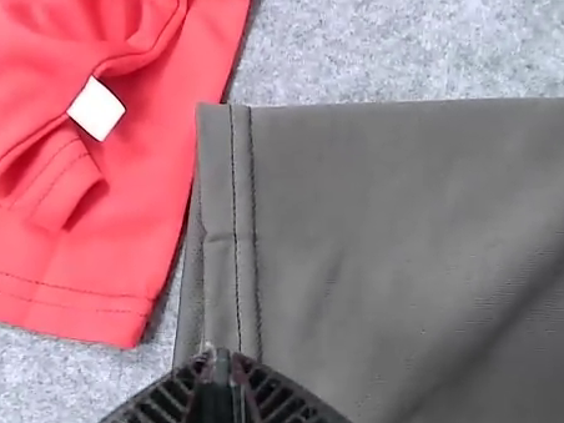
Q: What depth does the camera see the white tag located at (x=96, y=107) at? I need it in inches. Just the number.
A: 7.8
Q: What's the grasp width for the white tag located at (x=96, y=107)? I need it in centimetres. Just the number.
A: 1.6
